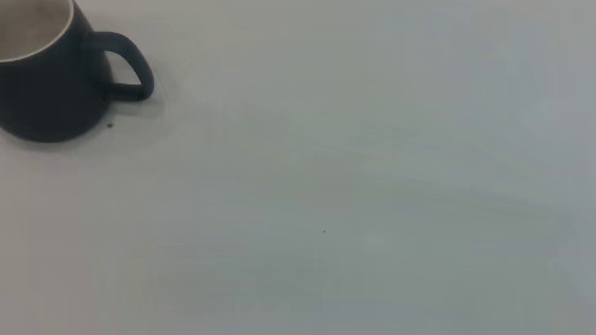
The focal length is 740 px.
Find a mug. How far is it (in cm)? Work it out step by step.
Pixel: (58, 88)
Opposite edges: (77, 4), (77, 135)
Size in pixels = 135 - 4 = 131 px
True size ≈ 9.7 cm
Depth = focal length * true size / size in pixels = 740 * 9.7 / 131 = 54.8 cm
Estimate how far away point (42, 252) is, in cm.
51.9
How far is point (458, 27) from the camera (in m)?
0.631
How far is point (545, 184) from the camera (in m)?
0.555
